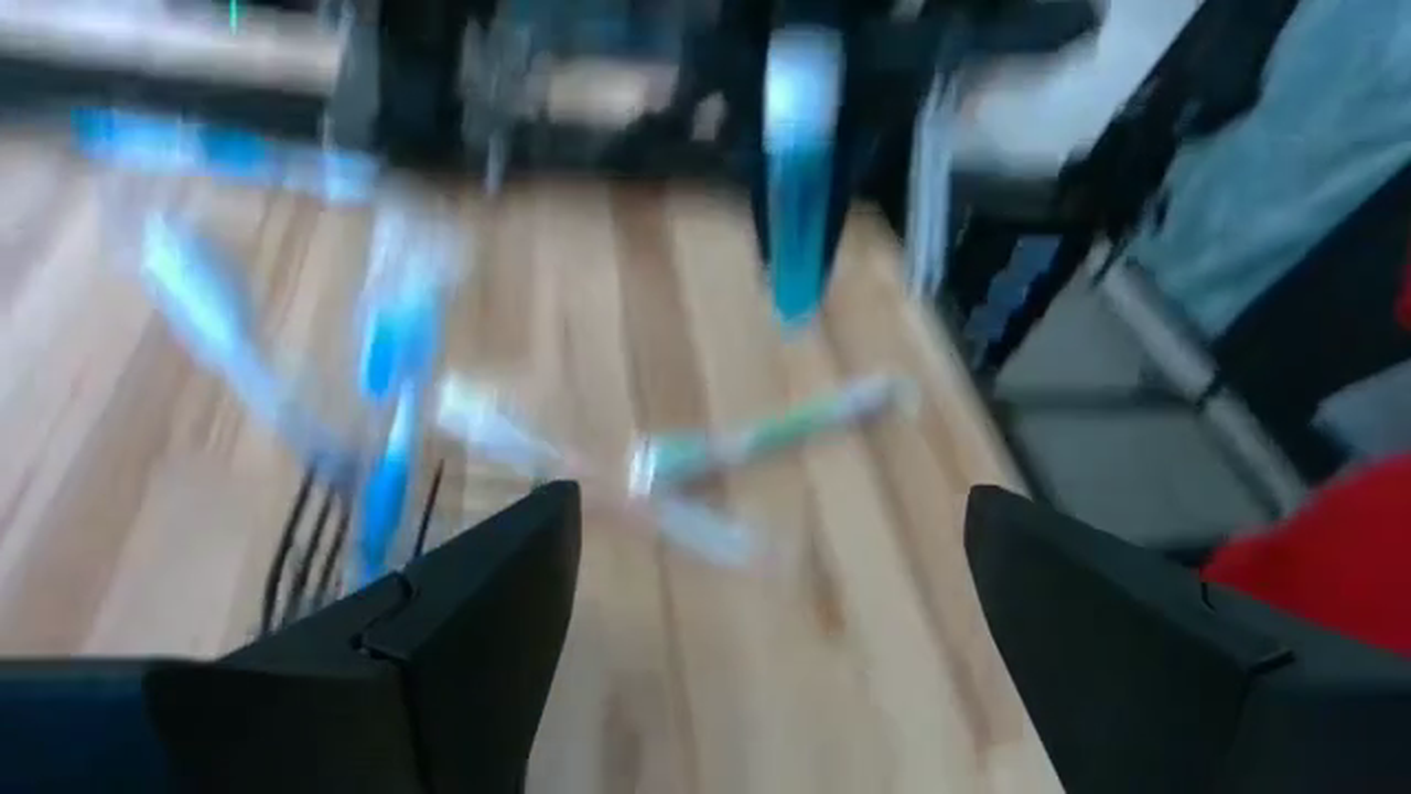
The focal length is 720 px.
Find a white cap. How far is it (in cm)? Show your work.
Location: (805, 47)
Endpoints: (765, 86), (840, 90)
Size in pixels = sqrt((840 - 765)^2 + (90 - 86)^2) = 75 px
Real size: about 2.5 cm
Depth = focal length * real size / size in pixels = 720 * 2.5 / 75 = 24.0 cm
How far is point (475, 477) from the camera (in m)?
0.35
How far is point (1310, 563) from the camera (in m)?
0.60
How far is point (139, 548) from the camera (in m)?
0.29
